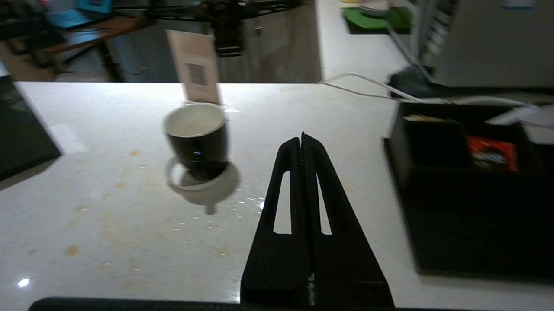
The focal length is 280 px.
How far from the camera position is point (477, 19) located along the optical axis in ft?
1.647

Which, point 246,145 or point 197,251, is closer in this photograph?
point 197,251

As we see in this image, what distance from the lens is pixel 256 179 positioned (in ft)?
1.430

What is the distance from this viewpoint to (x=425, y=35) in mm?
613

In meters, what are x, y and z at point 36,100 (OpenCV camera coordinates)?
(-0.579, -0.138, 0.660)

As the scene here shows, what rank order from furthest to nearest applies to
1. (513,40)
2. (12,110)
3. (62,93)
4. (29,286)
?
(62,93)
(513,40)
(12,110)
(29,286)

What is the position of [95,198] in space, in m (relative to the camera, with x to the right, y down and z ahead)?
(-0.279, 0.062, 0.423)

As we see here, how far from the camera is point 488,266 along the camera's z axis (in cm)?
29.8

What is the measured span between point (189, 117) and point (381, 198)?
310mm

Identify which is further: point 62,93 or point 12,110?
point 62,93

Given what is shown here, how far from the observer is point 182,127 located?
1.382 feet

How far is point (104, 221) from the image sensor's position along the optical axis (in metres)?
0.388

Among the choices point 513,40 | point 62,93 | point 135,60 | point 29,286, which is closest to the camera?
point 29,286

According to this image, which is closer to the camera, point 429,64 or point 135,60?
point 429,64

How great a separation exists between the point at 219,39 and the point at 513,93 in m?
1.189

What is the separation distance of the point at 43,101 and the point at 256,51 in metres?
1.185

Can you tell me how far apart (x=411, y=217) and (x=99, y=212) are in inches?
17.10

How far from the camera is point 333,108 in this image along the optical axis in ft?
1.918

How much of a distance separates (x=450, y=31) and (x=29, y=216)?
0.772 meters

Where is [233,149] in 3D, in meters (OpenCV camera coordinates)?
(-0.076, -0.014, 0.498)

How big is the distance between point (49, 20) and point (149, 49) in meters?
0.557

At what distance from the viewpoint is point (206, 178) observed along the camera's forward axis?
0.419 metres

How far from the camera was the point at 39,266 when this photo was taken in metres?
0.339
